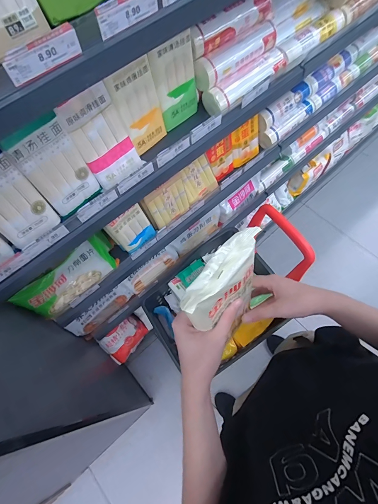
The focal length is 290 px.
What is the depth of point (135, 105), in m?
0.633
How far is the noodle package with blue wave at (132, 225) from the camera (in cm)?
85.1
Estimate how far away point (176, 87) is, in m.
0.669
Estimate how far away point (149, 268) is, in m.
1.149
